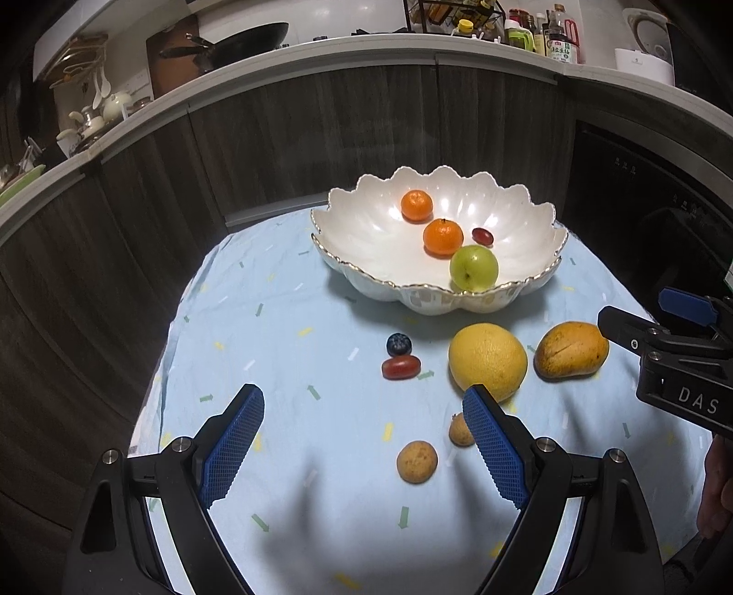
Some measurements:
Does the point at (395,347) lie beyond 90 millimeters of the camera? (yes/no)
Yes.
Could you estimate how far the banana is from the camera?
No banana in this image.
Where in the image can you see the mango?
(572,350)
Is the point at (425,154) at less than 280 millimeters from the camera? (yes/no)
No.
Locate a blue cloth and estimate the distance from the camera (mm).
(284,330), 267 millimeters
What's the depth to the blueberry?
230 millimeters.
For this image, determine the depth of the red cherry tomato at (401,367).
213 millimeters.
